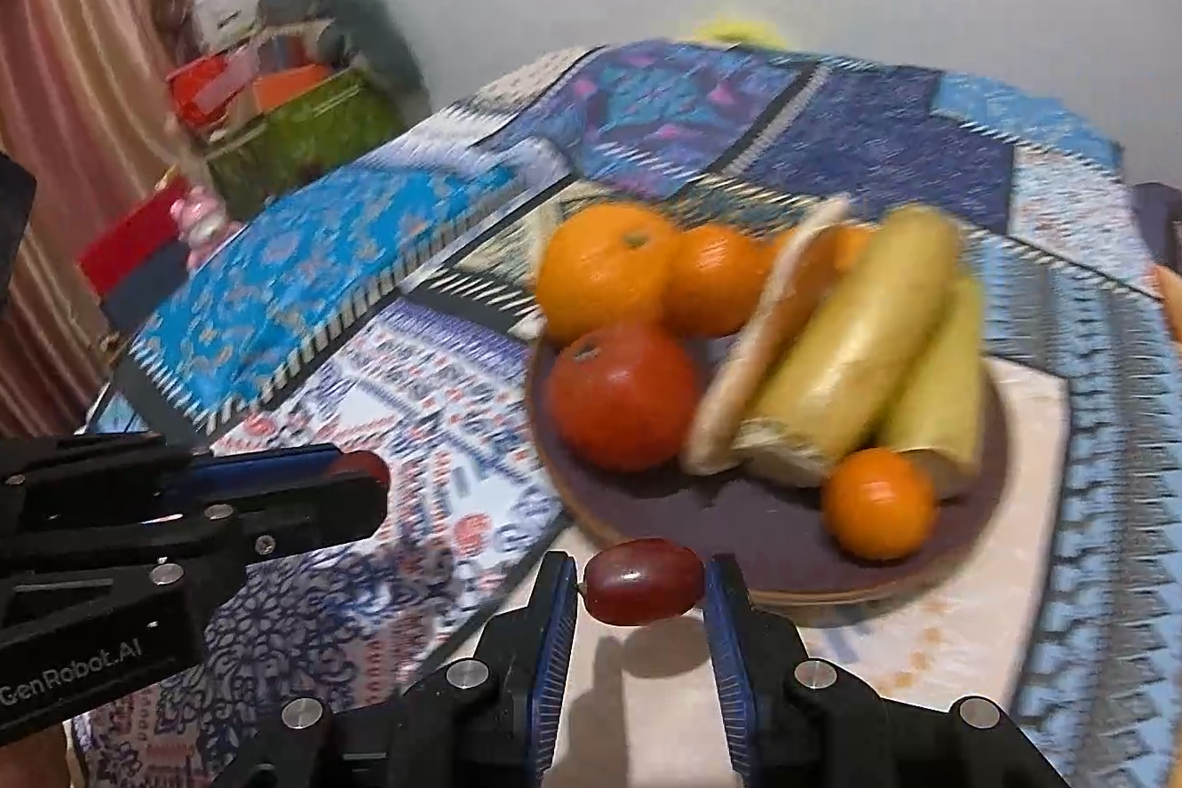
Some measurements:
To push the brown plate at (771, 525) off the nearer of the photo's left and right edges, which side of it do I poke, right or left?
left

Should a person facing the camera turn left to look at the brown plate at (771, 525)?
yes

